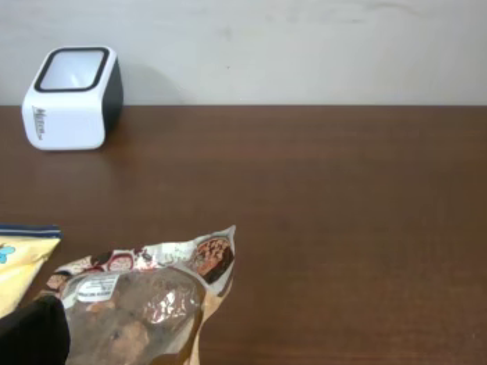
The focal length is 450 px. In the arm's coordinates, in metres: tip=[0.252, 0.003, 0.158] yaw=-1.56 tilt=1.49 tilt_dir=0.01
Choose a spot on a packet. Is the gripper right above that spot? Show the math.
Packet: at (139, 296)
Where the gripper would land: below the picture
Gap right in the picture: about -0.093 m
Gap up in the picture: about 0.140 m
Picture right, in the arm's axes = (cos(yaw), sin(yaw)) = (cos(-1.56), sin(-1.56)) = (0.011, -1.000)
Picture up, in the arm's axes = (-sin(yaw), cos(yaw)) = (1.000, 0.011)
Move = gap right * picture right + gap up * picture up = -0.093 * (0.011, -1.000) + 0.140 * (1.000, 0.011) = (0.139, 0.095) m
Target = tip + move = (0.252, 0.003) + (0.139, 0.095) = (0.391, 0.098) m
Length of the move = sqrt(0.139^2 + 0.095^2) = 0.168 m
Lined up (within 0.02 m)? 0.168 >= 0.02, so no
